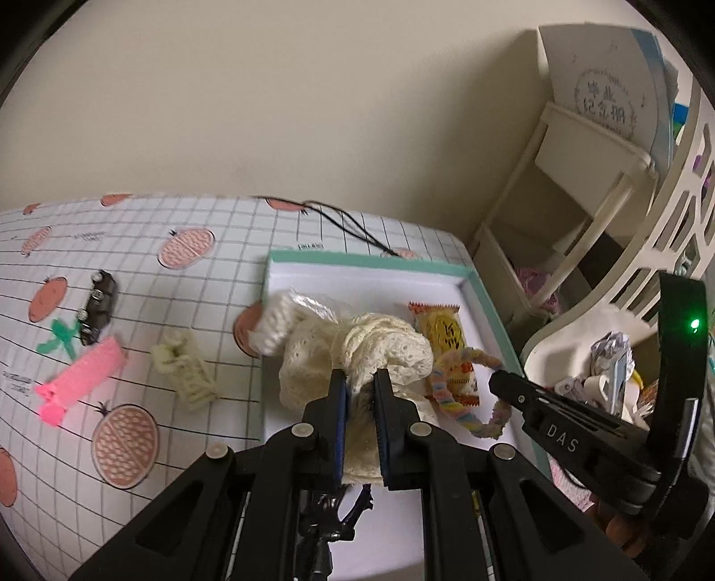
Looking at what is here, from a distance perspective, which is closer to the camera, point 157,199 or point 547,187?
point 157,199

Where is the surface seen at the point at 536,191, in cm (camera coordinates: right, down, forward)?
(33.2, -21.4, 39.5)

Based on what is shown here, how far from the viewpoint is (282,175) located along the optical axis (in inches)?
15.21

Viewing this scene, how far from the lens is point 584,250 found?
244mm

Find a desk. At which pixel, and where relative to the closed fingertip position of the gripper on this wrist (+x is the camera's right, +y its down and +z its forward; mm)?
[134,250], offset (-253, -99, 103)

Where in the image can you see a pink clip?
(80, 376)

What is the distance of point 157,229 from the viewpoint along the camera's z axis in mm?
262

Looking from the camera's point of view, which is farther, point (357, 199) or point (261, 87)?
point (357, 199)

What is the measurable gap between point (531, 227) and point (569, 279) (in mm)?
181

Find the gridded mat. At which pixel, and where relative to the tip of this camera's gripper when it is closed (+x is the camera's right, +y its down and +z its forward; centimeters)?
(200,285), offset (-14.9, -5.6, 10.3)

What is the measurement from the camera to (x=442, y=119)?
0.33 m

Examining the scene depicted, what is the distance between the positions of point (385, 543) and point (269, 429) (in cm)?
11.7

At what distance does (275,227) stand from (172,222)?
137mm

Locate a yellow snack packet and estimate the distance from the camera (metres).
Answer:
(442, 330), 0.234 metres

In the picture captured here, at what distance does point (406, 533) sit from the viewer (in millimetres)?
144

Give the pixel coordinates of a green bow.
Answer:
(60, 337)

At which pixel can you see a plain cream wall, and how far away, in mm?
(312, 98), 296 mm

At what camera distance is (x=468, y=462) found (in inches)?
2.59

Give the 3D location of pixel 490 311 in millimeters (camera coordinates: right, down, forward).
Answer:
(145, 4, 274)

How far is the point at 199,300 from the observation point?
0.732ft

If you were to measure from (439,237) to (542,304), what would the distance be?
0.18m

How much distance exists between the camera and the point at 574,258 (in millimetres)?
259

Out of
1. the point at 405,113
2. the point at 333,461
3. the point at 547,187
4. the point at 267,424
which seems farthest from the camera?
the point at 547,187
